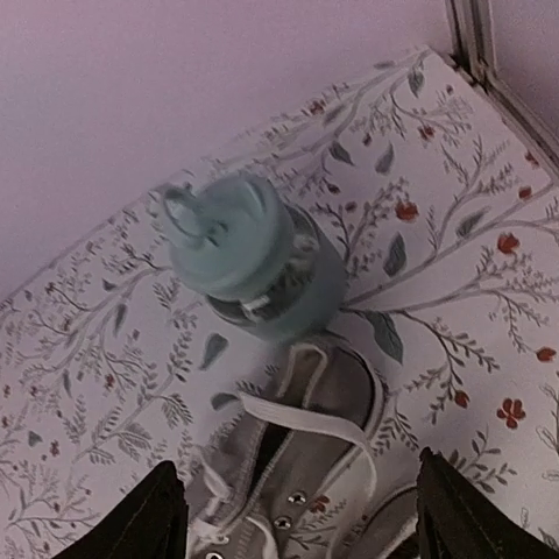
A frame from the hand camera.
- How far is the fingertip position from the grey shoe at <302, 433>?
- Close to 3.6 in.
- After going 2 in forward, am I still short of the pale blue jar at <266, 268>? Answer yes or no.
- yes
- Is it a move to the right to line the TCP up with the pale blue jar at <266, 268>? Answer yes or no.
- no
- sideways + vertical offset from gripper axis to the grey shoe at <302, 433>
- Move the gripper 0.1 in right and 2.3 in down.
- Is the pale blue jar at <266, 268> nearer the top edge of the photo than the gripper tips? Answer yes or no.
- Yes.
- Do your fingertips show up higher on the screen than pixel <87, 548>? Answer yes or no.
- Yes.
